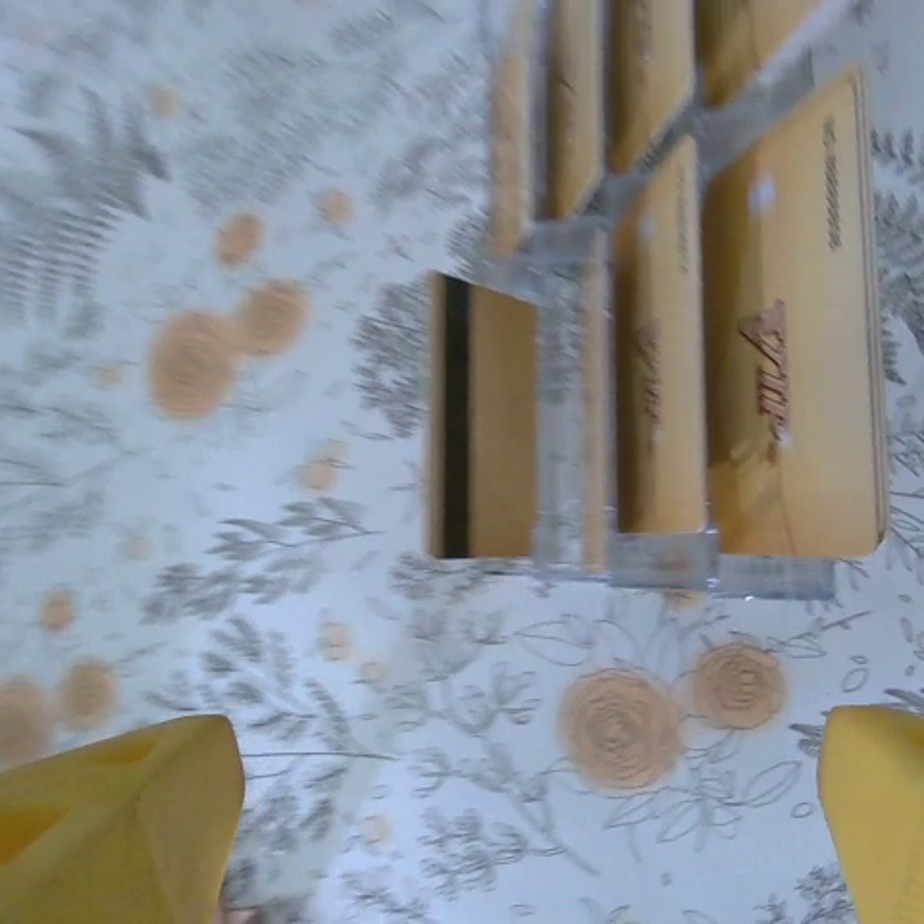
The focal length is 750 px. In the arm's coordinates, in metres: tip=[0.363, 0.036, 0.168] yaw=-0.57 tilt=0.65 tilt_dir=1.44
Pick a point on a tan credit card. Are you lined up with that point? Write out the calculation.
Tan credit card: pixel (792, 312)
Going straight down, the gripper lands at: (676, 635)
Gap right in the image ≈ 0.037 m
Gap up in the image ≈ 0.070 m
Image right, in the arm's axes = (cos(yaw), sin(yaw)) = (cos(-0.57), sin(-0.57)) = (0.842, -0.540)
Image up, in the arm's axes = (-sin(yaw), cos(yaw)) = (0.540, 0.842)
Move = gap right × image right + gap up × image up = 0.037 × (0.842, -0.540) + 0.070 × (0.540, 0.842) = (0.069, 0.039) m
Goal = tip + move = (0.363, 0.036) + (0.069, 0.039) = (0.432, 0.075) m
Distance to move = √(0.069² + 0.039²) = 0.079 m
Lined up (within 0.02 m)? 0.079 ≥ 0.02, so no
